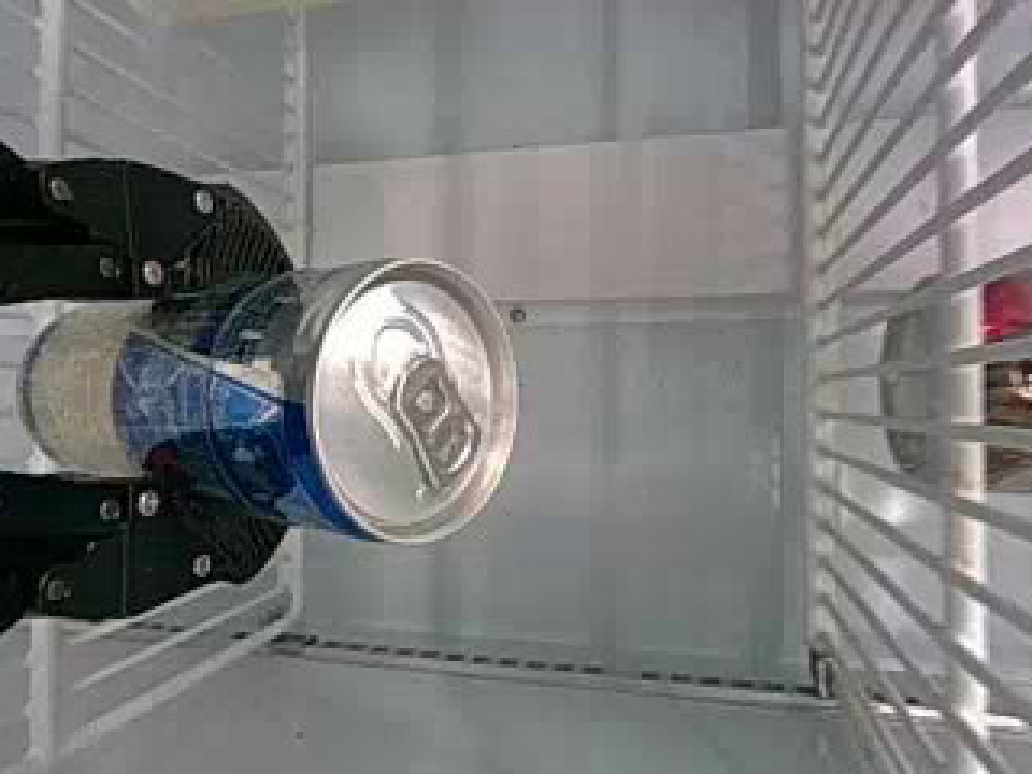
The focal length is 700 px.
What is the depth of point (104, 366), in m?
0.15
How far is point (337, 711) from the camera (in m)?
0.31
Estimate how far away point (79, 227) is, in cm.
12.5
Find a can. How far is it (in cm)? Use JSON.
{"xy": [307, 391], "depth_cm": 11.6}
